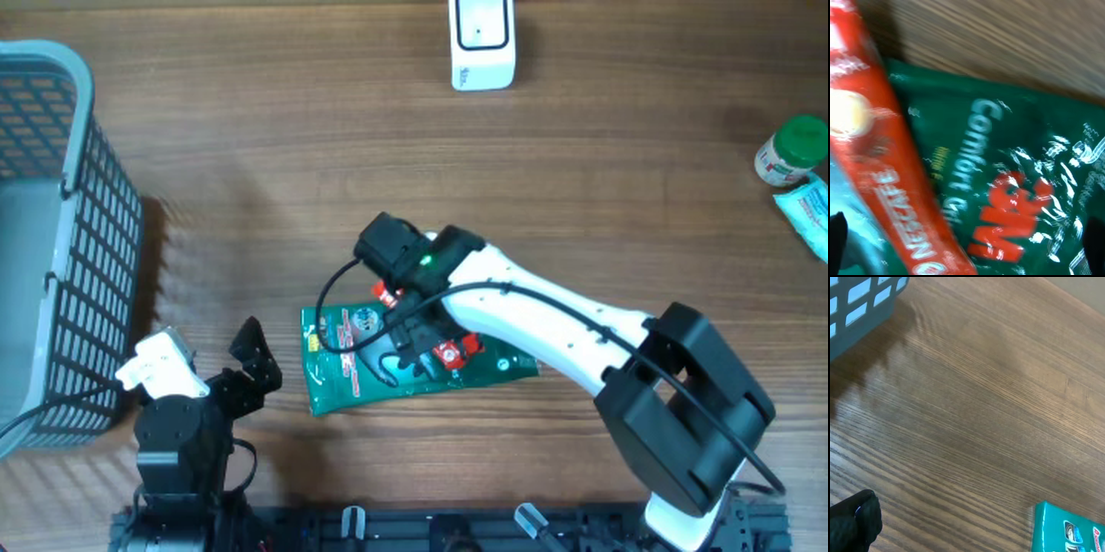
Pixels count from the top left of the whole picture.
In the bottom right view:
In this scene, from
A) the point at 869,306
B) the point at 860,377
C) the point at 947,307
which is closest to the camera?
the point at 869,306

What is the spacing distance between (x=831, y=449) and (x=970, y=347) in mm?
187

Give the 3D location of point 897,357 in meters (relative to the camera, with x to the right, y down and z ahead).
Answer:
(-0.070, -0.058, 0.264)

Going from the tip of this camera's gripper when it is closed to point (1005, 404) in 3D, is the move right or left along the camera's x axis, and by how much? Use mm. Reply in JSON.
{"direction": "right", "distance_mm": 32}

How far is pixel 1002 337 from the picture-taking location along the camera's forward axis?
342 mm

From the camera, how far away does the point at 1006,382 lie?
0.974 ft

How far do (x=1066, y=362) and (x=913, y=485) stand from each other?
0.289m

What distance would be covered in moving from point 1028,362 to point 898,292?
0.179 m

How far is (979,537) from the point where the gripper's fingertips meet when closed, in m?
0.116

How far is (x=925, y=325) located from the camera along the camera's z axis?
11.94 inches

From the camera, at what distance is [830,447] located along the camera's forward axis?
0.197 m

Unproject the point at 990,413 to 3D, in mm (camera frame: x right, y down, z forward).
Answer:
(25, -1, 263)

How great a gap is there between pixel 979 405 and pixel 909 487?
10.9 centimetres

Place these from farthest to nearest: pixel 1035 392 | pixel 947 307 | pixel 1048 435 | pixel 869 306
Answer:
pixel 947 307 → pixel 1035 392 → pixel 1048 435 → pixel 869 306

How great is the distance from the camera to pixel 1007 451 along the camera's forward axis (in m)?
0.244

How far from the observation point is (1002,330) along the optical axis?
0.352 meters

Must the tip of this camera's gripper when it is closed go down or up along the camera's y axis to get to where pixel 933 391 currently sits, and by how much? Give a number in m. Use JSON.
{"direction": "up", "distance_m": 0.057}

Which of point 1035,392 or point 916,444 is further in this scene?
point 1035,392

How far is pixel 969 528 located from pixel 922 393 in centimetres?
13.0

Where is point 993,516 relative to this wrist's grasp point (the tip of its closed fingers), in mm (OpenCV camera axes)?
(11, 51, 111)

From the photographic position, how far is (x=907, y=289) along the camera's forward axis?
0.330 meters

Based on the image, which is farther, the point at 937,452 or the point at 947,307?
the point at 947,307

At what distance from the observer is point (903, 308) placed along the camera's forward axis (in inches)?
12.09

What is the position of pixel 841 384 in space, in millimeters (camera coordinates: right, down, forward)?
(-107, -25, 228)

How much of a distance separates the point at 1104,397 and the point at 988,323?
0.203 meters

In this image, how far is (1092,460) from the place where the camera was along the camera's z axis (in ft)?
0.899

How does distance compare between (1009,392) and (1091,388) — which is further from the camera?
(1091,388)
